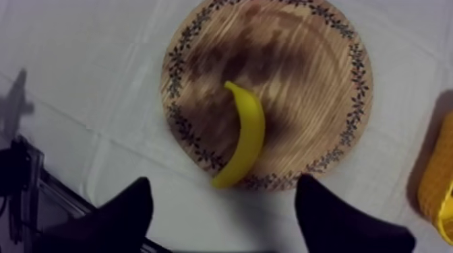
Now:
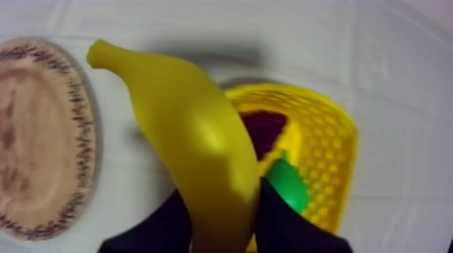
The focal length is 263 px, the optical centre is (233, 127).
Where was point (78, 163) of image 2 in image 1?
[348, 122]
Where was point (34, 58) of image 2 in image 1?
[312, 10]
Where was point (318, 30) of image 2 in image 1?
out of view
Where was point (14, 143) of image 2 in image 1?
[269, 82]
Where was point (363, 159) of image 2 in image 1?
out of view
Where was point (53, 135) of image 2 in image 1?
[324, 88]
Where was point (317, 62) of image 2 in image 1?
out of view
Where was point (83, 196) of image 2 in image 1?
[342, 152]
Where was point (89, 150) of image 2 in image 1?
[361, 112]
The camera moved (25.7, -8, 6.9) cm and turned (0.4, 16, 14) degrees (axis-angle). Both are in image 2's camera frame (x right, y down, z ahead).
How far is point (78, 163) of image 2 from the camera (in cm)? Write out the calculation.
Match in image 1: (348, 122)
Lens distortion: too large to triangulate
Depth by eye ~ 30.1 cm
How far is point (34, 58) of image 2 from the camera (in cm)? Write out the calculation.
Match in image 1: (312, 10)
Lens distortion: too large to triangulate
Depth by eye ~ 28.3 cm
